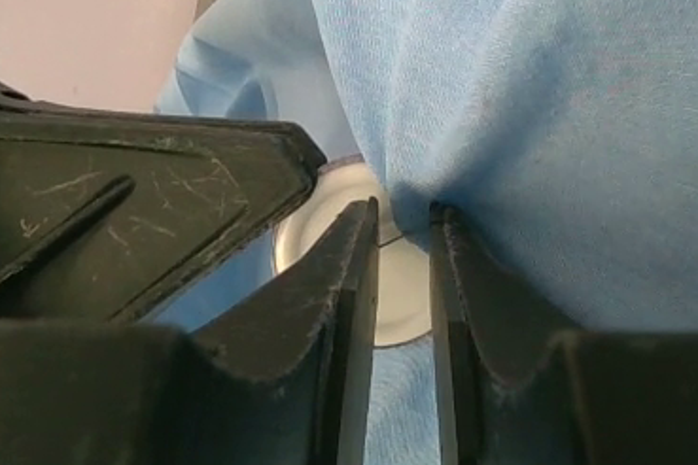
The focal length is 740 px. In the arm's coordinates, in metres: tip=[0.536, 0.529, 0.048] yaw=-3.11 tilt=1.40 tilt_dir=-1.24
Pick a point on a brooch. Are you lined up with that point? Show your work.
Brooch: at (405, 290)
Spot straight below the gripper: (399, 218)
Error right in the picture ≈ -0.001 m
Error up in the picture ≈ -0.014 m
Picture right, in the arm's axes = (cos(yaw), sin(yaw)) = (cos(-3.11), sin(-3.11)) = (-1.000, -0.032)
Picture up, in the arm's axes = (-sin(yaw), cos(yaw)) = (0.032, -1.000)
Move = error right × picture right + error up × picture up = -0.001 × (-1.000, -0.032) + (-0.014) × (0.032, -1.000) = (0.001, 0.014) m
Target = tip + move = (0.536, 0.529) + (0.001, 0.014) = (0.537, 0.543) m
Distance to move = √(0.001² + 0.014²) = 0.014 m
Lined up (within 0.02 m)? 0.014 < 0.02, so yes
